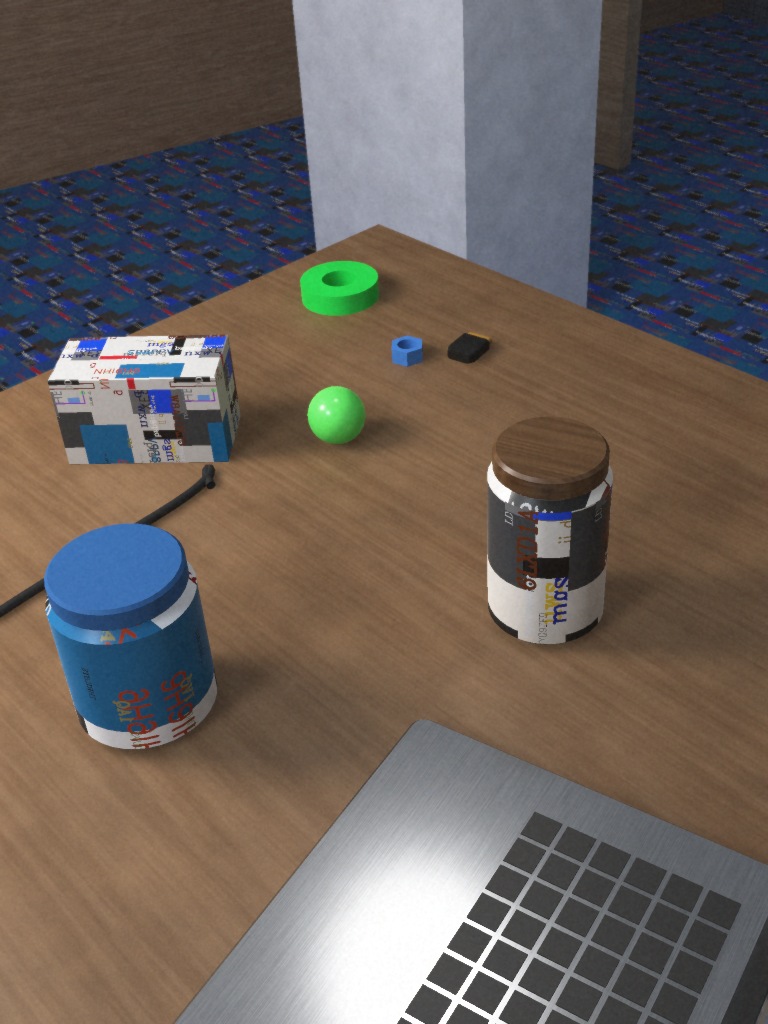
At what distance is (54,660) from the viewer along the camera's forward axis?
0.766m

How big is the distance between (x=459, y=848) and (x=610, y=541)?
0.281m

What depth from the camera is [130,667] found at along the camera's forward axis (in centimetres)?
65.7

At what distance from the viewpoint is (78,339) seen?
938 millimetres

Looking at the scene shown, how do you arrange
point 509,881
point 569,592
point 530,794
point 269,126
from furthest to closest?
point 269,126 → point 569,592 → point 530,794 → point 509,881

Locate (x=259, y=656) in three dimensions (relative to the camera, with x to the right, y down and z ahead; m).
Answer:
(-0.078, 0.090, 0.758)

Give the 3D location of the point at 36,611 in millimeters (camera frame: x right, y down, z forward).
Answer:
(-230, 66, 804)

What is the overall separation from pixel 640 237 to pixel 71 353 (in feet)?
6.941

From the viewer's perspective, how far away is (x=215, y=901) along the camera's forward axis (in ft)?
2.030

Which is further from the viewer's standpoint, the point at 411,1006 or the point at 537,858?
the point at 537,858

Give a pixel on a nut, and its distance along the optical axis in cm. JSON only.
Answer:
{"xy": [407, 351], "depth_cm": 101.9}

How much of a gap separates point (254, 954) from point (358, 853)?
0.074m

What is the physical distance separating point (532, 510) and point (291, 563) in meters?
0.209

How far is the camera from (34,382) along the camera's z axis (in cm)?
103.9

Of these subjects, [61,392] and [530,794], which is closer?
[530,794]

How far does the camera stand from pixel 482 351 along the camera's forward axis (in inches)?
40.44

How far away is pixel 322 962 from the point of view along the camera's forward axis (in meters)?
0.575

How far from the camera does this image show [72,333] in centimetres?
258.5
